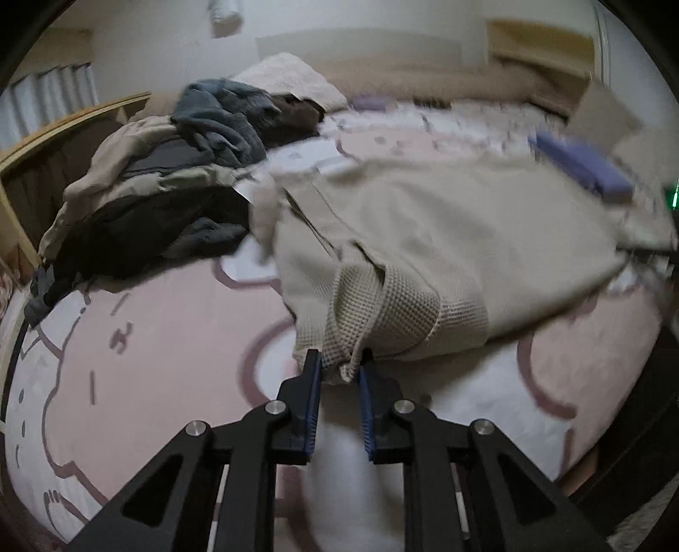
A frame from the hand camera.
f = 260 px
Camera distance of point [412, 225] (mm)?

230

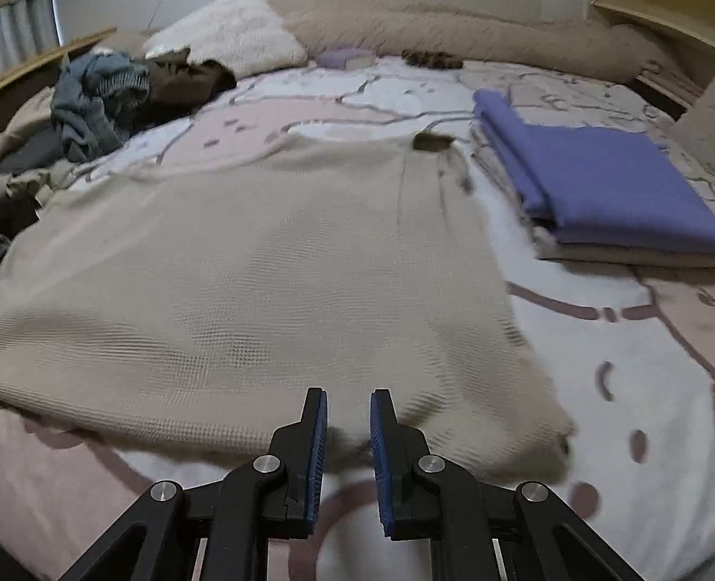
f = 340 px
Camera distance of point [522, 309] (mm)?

187

